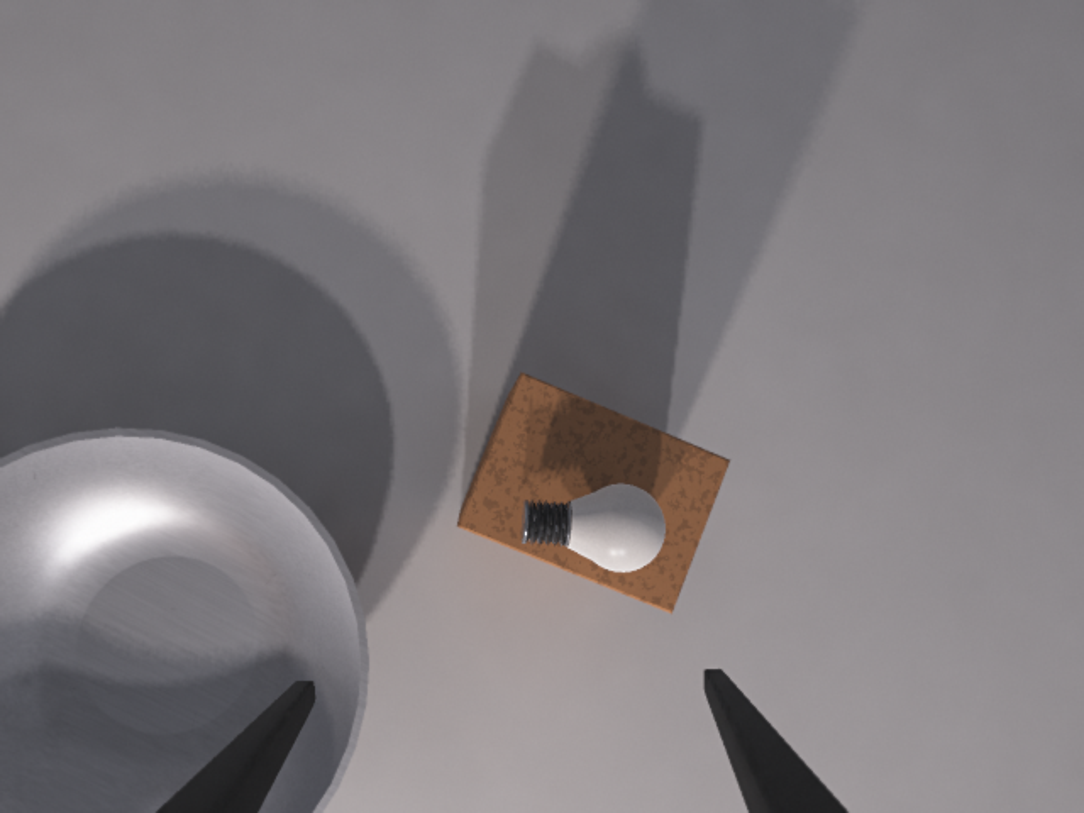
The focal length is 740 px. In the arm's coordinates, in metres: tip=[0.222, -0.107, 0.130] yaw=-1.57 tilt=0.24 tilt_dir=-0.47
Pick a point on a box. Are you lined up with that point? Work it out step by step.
Box: at (580, 461)
Spot straight below the gripper: (487, 558)
Offset right in the picture ≈ 0.029 m
Offset up in the picture ≈ 0.041 m
Picture right, in the arm's axes = (cos(yaw), sin(yaw)) = (cos(-1.57), sin(-1.57)) = (0.001, -1.000)
Picture up, in the arm's axes = (-sin(yaw), cos(yaw)) = (1.000, 0.001)
Move = offset right × picture right + offset up × picture up = 0.029 × (0.001, -1.000) + 0.041 × (1.000, 0.001) = (0.041, -0.029) m
Goal = tip + move = (0.222, -0.107) + (0.041, -0.029) = (0.263, -0.136) m
Distance to move = √(0.041² + (-0.029)²) = 0.050 m
Lined up (within 0.02 m)? 0.050 ≥ 0.02, so no
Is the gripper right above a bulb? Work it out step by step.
Bulb: at (600, 525)
Spot straight below the gripper: (487, 558)
Offset right in the picture ≈ 0.031 m
Offset up in the picture ≈ 0.023 m
Picture right, in the arm's axes = (cos(yaw), sin(yaw)) = (cos(-1.57), sin(-1.57)) = (0.001, -1.000)
Picture up, in the arm's axes = (-sin(yaw), cos(yaw)) = (1.000, 0.001)
Move = offset right × picture right + offset up × picture up = 0.031 × (0.001, -1.000) + 0.023 × (1.000, 0.001) = (0.023, -0.031) m
Goal = tip + move = (0.222, -0.107) + (0.023, -0.031) = (0.245, -0.138) m
Distance to move = √(0.023² + (-0.031)²) = 0.039 m
Lined up (within 0.02 m)? 0.039 ≥ 0.02, so no
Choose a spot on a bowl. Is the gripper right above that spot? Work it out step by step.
Bowl: at (165, 624)
Spot straight below the gripper: (487, 558)
Offset right in the picture ≈ -0.133 m
Offset up in the picture ≈ -0.020 m
Picture right, in the arm's axes = (cos(yaw), sin(yaw)) = (cos(-1.57), sin(-1.57)) = (0.001, -1.000)
Picture up, in the arm's axes = (-sin(yaw), cos(yaw)) = (1.000, 0.001)
Move = offset right × picture right + offset up × picture up = -0.133 × (0.001, -1.000) + (-0.020) × (1.000, 0.001) = (-0.020, 0.133) m
Goal = tip + move = (0.222, -0.107) + (-0.020, 0.133) = (0.202, 0.026) m
Distance to move = √((-0.020)² + 0.133²) = 0.134 m
Lined up (within 0.02 m)? 0.134 ≥ 0.02, so no
